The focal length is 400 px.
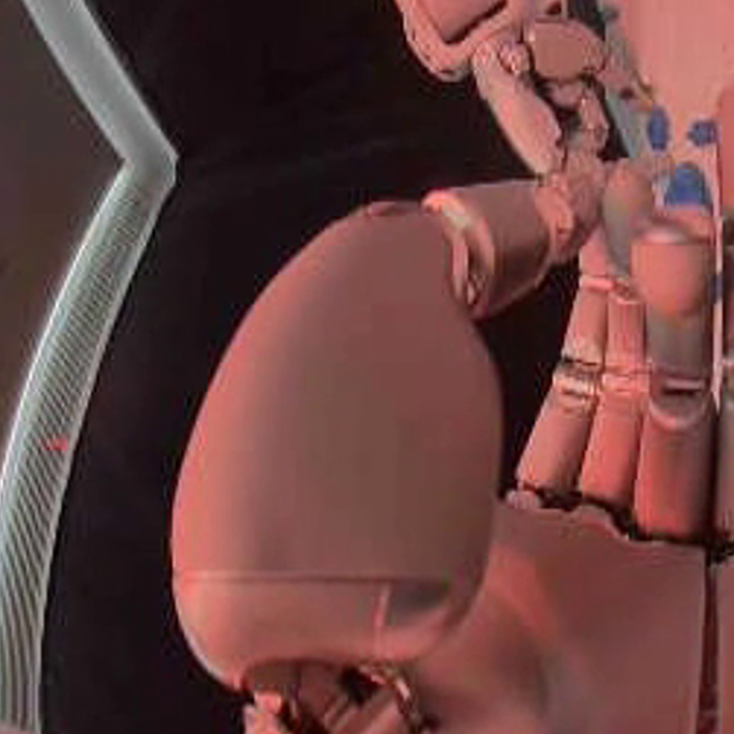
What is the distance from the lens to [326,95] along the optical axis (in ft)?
3.712

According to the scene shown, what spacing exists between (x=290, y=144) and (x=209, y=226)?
317 millimetres

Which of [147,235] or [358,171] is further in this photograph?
[147,235]

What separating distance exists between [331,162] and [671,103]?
922 millimetres

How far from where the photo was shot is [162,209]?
1.370 m

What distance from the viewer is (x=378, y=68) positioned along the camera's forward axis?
1.049m

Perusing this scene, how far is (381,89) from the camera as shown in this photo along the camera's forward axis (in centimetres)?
103.9

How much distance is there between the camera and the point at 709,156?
0.174 m

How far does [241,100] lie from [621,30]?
48.43 inches

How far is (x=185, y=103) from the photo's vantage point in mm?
1225

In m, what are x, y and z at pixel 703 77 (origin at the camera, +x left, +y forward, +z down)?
(-0.197, 0.152, -0.139)

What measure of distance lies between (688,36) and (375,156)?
86.4 cm

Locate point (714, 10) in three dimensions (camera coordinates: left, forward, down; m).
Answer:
(-0.177, 0.117, -0.152)

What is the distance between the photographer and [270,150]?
116.5 centimetres

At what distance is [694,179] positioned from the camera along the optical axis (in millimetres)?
195

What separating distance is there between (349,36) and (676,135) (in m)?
1.023

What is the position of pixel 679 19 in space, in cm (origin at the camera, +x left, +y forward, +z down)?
(-19.1, 15.6, -17.9)

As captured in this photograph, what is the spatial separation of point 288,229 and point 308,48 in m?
0.451

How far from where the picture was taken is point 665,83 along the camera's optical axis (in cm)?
20.6
